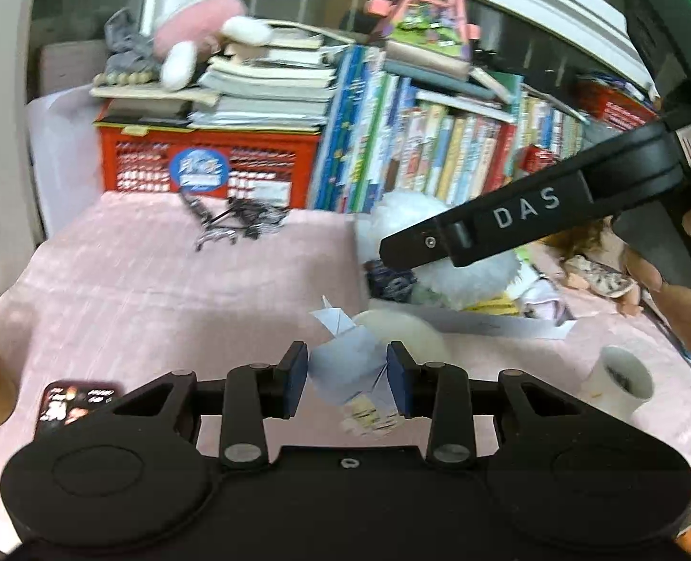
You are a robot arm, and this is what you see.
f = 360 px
* **depth of pixel (116, 291):** 348 mm
* **pixel (112, 175) camera depth:** 513 mm
* **pixel (135, 268) range from camera:** 388 mm
* **depth reading for pixel (633, 328):** 489 mm
